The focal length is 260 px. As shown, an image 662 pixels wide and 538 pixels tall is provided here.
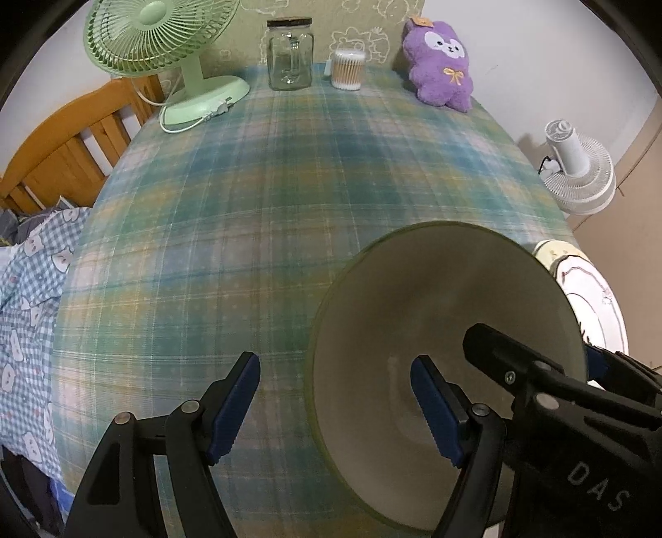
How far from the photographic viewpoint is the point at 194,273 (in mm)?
189

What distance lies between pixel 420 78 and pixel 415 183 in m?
0.28

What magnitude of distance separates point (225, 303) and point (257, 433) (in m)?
0.10

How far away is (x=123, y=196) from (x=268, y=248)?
0.734 ft

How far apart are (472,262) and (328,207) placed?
151 millimetres

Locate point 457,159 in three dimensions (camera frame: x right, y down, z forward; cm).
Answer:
(16.6, -17.4, 28.0)

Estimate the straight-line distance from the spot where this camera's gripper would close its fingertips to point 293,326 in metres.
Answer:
0.06

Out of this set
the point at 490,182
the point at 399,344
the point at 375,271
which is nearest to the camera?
the point at 375,271

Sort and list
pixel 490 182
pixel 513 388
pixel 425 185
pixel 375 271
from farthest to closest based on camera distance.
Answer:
pixel 490 182
pixel 425 185
pixel 375 271
pixel 513 388

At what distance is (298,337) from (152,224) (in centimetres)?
19.1

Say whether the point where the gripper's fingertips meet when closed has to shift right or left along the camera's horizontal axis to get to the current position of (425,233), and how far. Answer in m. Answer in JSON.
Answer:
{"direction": "right", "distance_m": 0.039}

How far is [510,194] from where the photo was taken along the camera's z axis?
26.6cm

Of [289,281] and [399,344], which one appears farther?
[289,281]

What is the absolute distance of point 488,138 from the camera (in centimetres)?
32.8

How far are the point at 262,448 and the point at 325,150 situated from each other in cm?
29.4

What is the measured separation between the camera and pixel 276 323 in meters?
0.18

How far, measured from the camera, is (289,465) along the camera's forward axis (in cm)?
14.0

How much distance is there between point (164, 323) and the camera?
0.17 meters

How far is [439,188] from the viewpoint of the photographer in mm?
250

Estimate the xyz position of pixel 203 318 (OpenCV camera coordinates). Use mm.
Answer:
(-100, 22, 175)

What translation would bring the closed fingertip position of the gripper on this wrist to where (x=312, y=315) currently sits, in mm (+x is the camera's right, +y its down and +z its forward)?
(-15, -15, 53)

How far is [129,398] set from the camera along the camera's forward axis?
0.464 ft

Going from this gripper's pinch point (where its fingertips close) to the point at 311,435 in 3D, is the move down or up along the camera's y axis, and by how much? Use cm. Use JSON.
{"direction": "down", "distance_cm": 6.4}

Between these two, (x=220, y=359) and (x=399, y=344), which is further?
(x=220, y=359)

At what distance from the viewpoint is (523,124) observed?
0.48 meters

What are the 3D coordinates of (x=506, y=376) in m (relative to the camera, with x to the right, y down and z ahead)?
(0.063, 0.032, 0.073)
